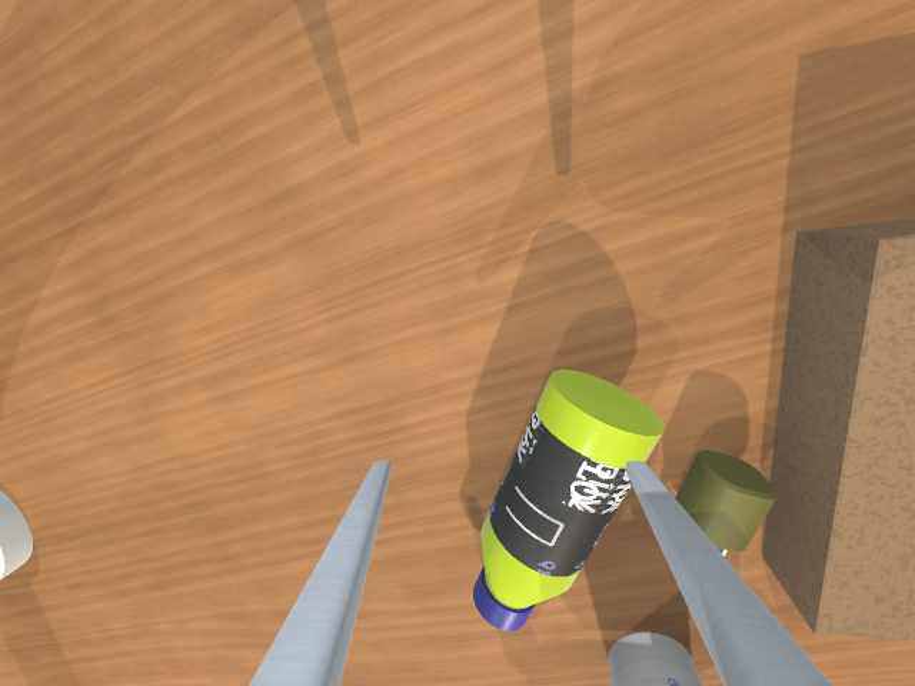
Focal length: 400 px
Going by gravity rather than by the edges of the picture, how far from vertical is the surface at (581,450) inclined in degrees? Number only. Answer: 72
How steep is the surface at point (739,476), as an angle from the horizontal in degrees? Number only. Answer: 90
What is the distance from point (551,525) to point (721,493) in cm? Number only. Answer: 7.2
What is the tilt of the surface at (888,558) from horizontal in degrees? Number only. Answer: 0
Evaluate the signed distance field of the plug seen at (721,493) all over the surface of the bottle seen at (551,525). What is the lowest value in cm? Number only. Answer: 3.0
